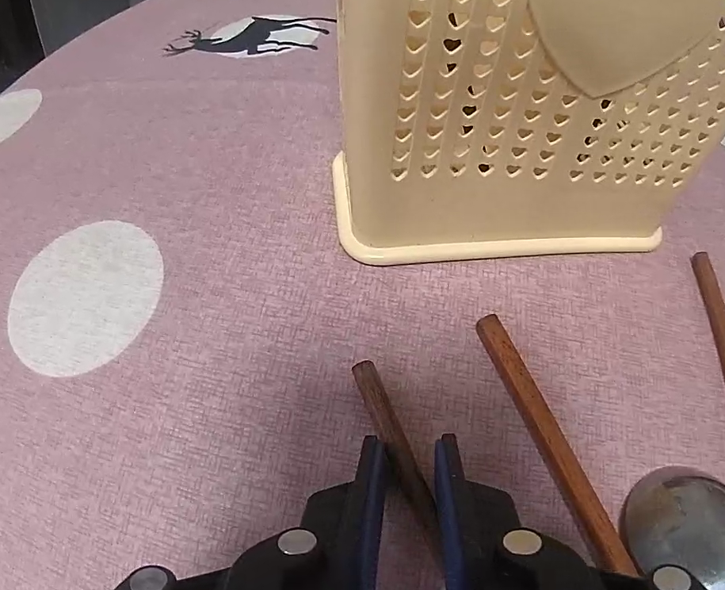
Need the closer of the spot at pixel 205,76 and the spot at pixel 405,37 to the camera.
The spot at pixel 405,37.
Tell me the distance from the camera to the spot at pixel 207,63.
9.9 inches.
Compute the depth of the spot at pixel 267,50 in camera coordinates.
10.2 inches.
Tell me if the spot at pixel 408,172 is beyond 3 inches from the camera. (Y/N)
Y.
Tell me by how much the spot at pixel 362,286 is farther from the camera than the spot at pixel 486,515.
2.9 inches.
Between the spot at pixel 405,37 and the spot at pixel 362,286, what's the distance?
3.3 inches.
